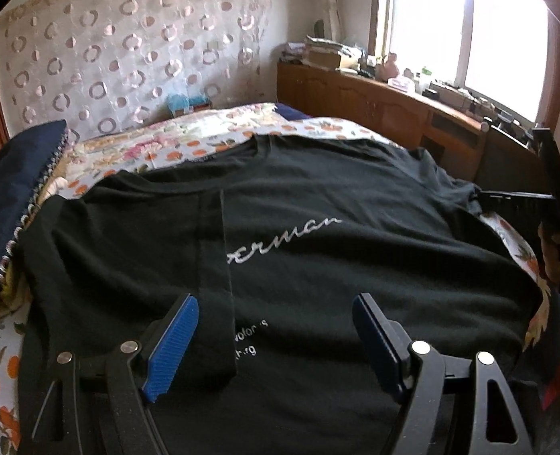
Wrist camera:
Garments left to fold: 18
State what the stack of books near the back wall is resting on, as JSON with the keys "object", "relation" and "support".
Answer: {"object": "stack of books", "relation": "on", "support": "wooden cabinet"}
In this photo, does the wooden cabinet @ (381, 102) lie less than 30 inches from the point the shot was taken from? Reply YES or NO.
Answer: NO
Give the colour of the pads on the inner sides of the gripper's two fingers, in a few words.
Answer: Bright blue
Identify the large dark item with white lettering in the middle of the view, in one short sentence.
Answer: It is a black garment, partly folded over on its left side.
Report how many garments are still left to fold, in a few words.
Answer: 18 garments
